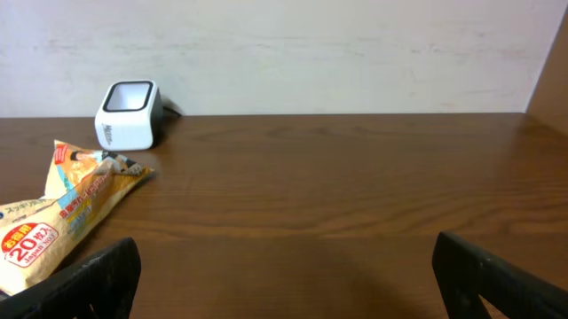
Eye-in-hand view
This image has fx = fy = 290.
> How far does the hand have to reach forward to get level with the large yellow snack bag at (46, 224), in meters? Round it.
0.14
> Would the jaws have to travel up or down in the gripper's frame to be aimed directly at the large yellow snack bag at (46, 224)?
down
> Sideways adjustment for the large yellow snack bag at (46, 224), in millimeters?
219 left
